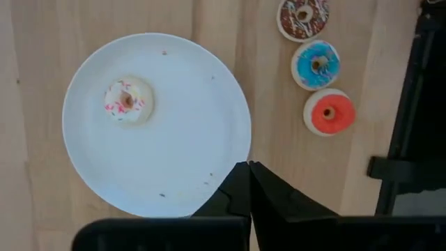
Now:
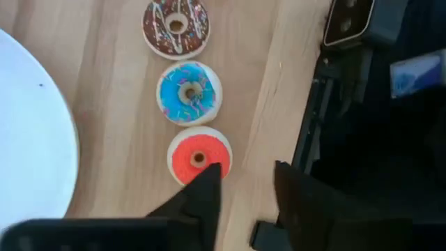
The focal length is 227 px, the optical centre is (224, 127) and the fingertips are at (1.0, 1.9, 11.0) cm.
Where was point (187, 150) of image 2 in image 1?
[322, 108]
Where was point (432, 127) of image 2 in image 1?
out of view
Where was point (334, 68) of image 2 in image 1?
[435, 21]
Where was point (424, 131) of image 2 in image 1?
out of view
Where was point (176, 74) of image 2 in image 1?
[309, 53]
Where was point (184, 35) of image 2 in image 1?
[312, 22]
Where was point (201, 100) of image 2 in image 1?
[328, 68]
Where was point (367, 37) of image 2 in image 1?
out of view
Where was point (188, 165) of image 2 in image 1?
[322, 119]
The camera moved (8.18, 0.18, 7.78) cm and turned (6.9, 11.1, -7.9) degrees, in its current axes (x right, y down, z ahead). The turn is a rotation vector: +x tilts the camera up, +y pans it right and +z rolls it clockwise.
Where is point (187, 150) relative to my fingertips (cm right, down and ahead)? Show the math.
Same point in image 1: (322, 108)
Lens distortion: small
Corrected for the turn = (322, 108) rotated by (-6.9, -11.1, 7.9) degrees = (273, 146)
Disparity in x = 273 - 187 = 86 px
Pixels from centre = 273 - 224 = 49 px
Depth = (focal length · move right - pixels from centre · move ahead) / disparity = (227 · 8.18 - 49 · 7.78) / 86 = (1856.86 - 381.22) / 86 = 1475.64 / 86 = 17.2 cm
Right of the camera = (x - centre x) · depth / focal length = (187 - 224) · 17.2 / 227 = -2.8 cm
Down from the camera = (y - centre y) · depth / focal length = (150 - 127) · 17.2 / 227 = 1.7 cm
Offset = (right, down, depth) - fingertips = (-2.8, 1.7, 17.2) - (1.0, 1.9, 11.0) = (-3.8, -0.2, 6.2) cm
Is that point where the fingertips would close? no
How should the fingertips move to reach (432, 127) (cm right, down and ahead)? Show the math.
Same point in image 1: out of view, so can't triangulate
Estimated depth ≈ 22.2 cm
Right of the camera ≈ 20.6 cm
Down from the camera ≈ 0.0 cm
Offset = (right, down, depth) - fingertips = (20.6, 0.0, 22.2) - (1.0, 1.9, 11.0) = (19.6, -1.9, 11.2) cm
Is that point where the fingertips would close? no
